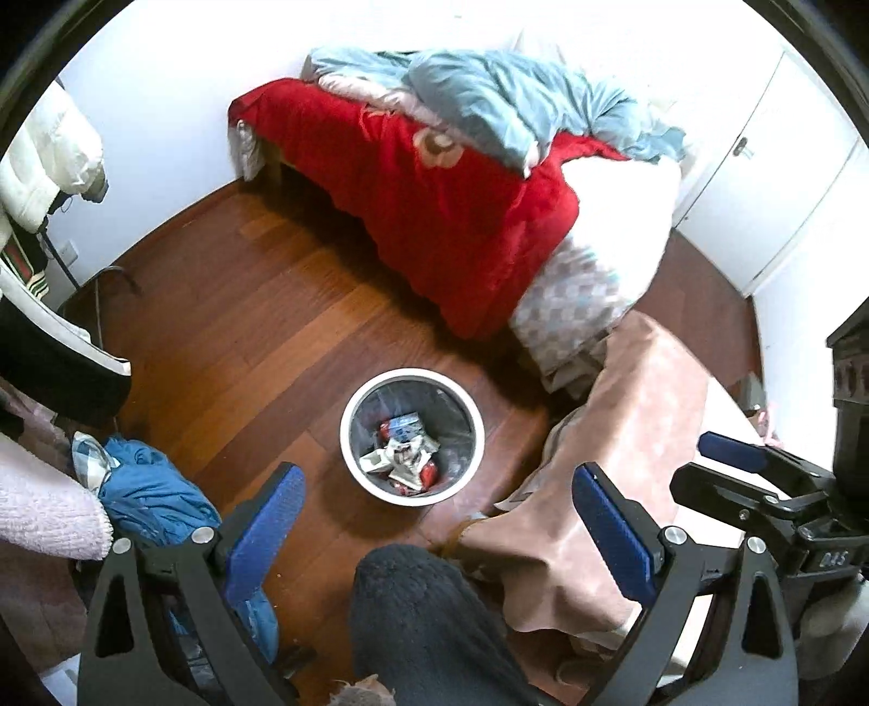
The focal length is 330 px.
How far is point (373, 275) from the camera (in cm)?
106.8
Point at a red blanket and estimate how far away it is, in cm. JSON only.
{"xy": [435, 207], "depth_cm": 72.3}
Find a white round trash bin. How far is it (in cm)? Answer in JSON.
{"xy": [352, 429], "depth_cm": 55.8}
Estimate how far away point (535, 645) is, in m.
0.623
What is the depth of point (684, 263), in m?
1.725
